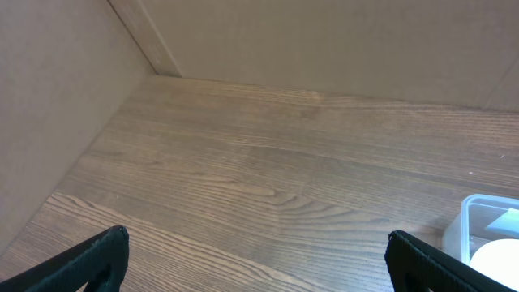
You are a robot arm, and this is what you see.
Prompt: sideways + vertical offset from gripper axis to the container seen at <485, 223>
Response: Right 287 millimeters / down 162 millimeters

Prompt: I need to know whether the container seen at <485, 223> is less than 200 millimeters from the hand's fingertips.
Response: No

